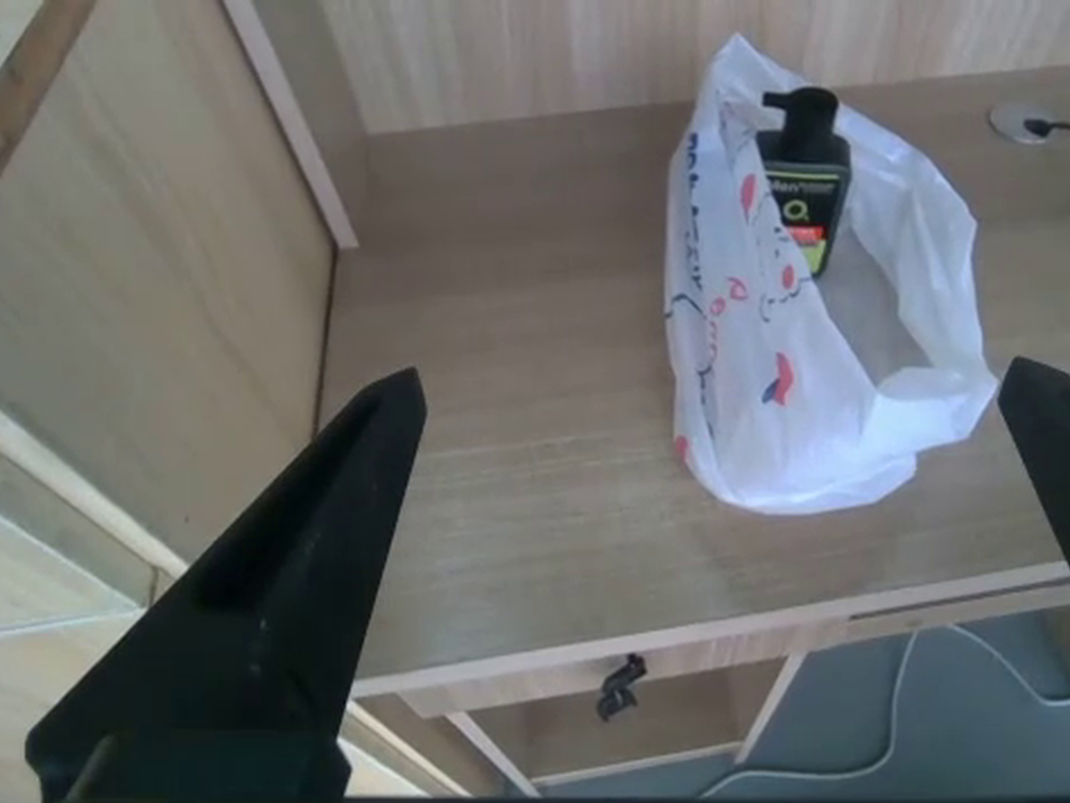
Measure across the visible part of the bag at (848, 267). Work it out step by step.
Real size: about 20.7 cm
Opposite edges: (665, 284), (969, 257)
Size in the image = sqrt((969 - 665)^2 + (284 - 257)^2) = 305 px
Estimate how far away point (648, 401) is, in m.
0.487
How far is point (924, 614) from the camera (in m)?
0.447
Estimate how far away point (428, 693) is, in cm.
48.2
